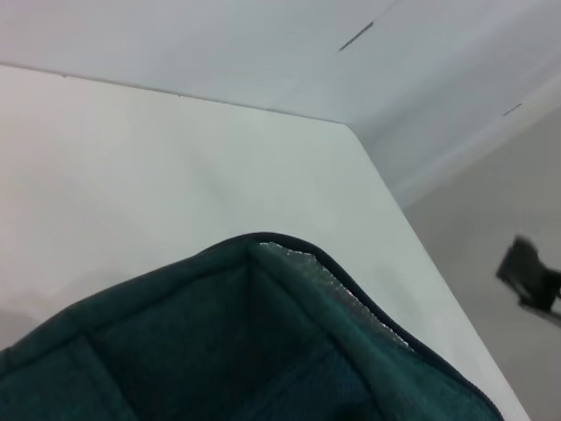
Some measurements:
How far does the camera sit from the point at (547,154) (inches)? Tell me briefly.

I'd say 58.1 inches.

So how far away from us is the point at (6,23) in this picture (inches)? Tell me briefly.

About 16.5 inches from the camera.

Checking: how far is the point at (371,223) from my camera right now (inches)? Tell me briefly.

Depth: 31.7 inches.

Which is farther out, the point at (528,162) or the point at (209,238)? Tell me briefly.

My answer is the point at (528,162).

